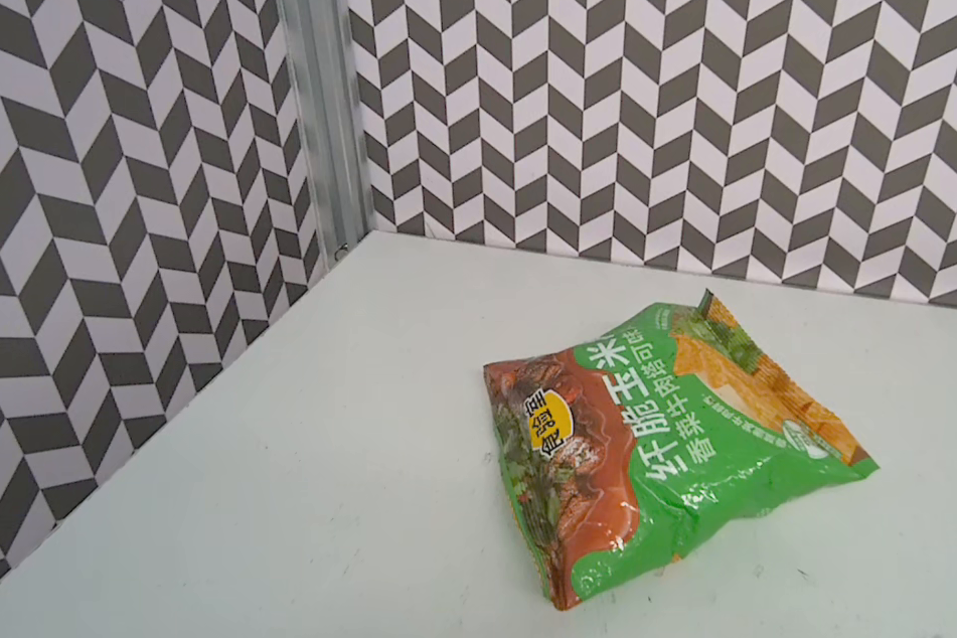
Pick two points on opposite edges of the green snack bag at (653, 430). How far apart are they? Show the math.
Real span ≈ 13.5 cm
Edges: (509, 495), (783, 373)
Span in the image = √((783 - 509)² + (495 - 373)²) = 300 px
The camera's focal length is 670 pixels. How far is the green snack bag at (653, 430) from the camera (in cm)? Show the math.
Distance = focal length × real span / span in the image = 670 × 13.5 / 300 = 30.1 cm
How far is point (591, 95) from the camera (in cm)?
45.3
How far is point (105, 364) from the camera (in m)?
0.355
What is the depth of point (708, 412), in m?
0.280
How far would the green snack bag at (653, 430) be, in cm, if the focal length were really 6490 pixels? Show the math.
Distance = focal length × real span / span in the image = 6490 × 13.5 / 300 = 292.1 cm
